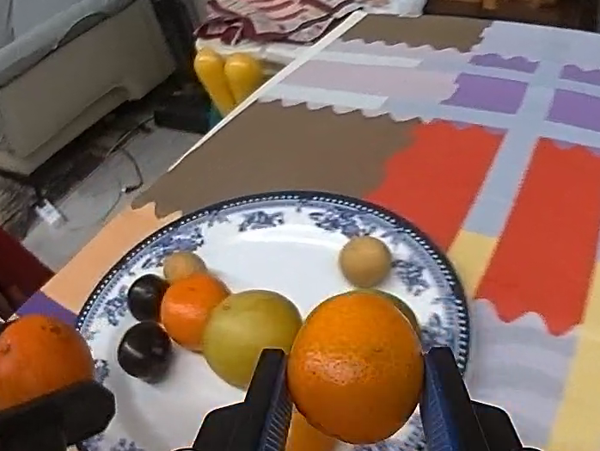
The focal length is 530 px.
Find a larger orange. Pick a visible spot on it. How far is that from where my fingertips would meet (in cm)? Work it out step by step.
Where the fingertips would meet: pixel (360, 368), depth ≈ 12.9 cm
Larger orange: pixel (354, 372), depth ≈ 11.0 cm
Forward = object depth - fingertip depth = 11.0 - 12.9 = -1.9 cm
Right of the fingertips ≈ -0.1 cm
Down from the fingertips ≈ -0.5 cm
Distance = sqrt(forward^2 + right^2 + down^2) = sqrt((-1.9)^2 + (-0.1)^2 + (-0.5)^2) = 2.0 cm
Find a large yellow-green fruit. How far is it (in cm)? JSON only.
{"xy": [254, 321], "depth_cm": 22.2}
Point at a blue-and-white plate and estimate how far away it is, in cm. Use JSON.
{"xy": [283, 239], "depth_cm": 32.3}
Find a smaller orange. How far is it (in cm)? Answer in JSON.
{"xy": [186, 305], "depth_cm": 25.0}
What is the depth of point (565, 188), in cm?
33.9
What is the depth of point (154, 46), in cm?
195.2
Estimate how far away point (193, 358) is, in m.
0.263
